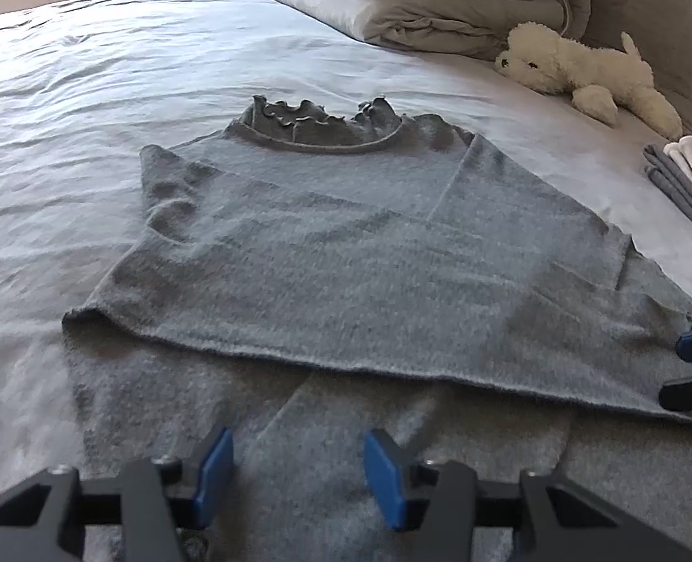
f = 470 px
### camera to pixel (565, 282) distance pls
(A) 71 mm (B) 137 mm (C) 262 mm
C

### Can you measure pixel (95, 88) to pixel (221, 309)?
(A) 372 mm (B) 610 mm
A

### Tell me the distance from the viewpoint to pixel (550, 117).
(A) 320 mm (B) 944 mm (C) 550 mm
C

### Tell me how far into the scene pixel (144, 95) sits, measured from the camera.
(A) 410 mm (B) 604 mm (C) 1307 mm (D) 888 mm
A

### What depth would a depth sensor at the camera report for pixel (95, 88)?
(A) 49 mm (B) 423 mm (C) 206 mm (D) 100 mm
B

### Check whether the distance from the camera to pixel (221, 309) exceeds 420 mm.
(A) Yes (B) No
B

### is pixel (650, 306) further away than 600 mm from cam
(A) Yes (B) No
B

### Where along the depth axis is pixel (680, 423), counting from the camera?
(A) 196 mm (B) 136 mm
A

